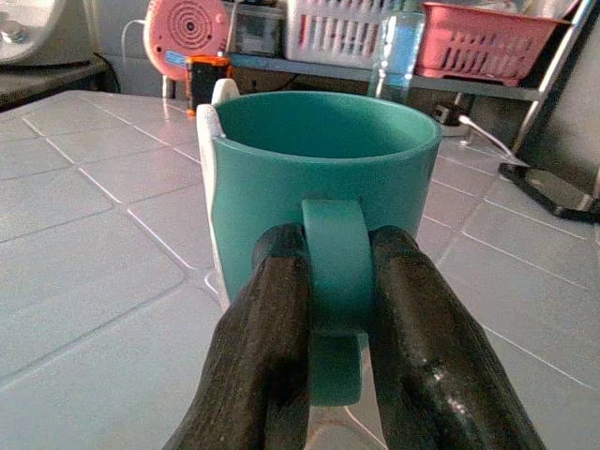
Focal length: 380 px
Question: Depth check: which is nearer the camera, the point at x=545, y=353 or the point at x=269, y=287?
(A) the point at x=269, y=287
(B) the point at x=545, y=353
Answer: (A) the point at x=269, y=287

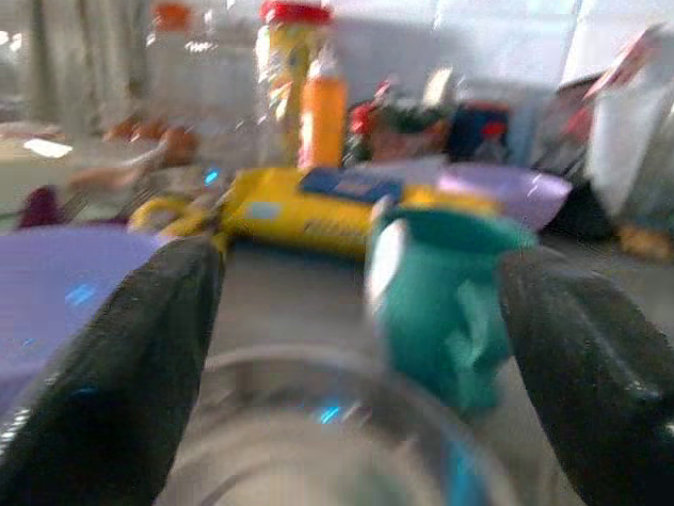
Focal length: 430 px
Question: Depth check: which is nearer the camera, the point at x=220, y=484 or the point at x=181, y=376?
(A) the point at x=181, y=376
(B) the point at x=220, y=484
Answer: (A) the point at x=181, y=376

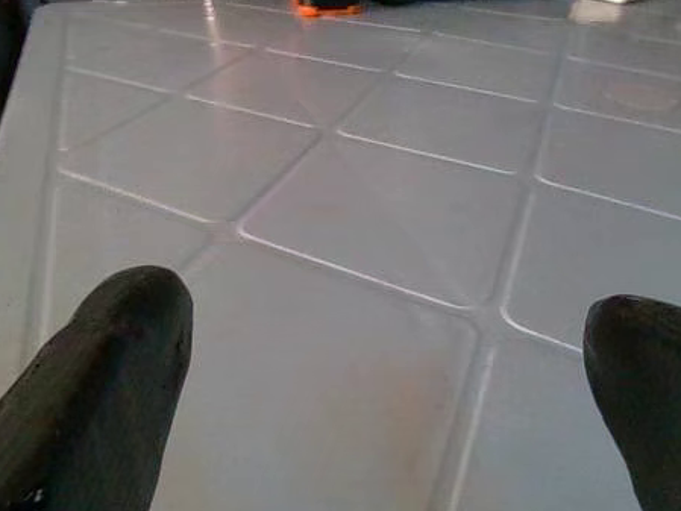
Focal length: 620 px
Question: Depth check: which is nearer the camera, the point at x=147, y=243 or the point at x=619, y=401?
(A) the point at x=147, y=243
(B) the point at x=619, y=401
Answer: (B) the point at x=619, y=401

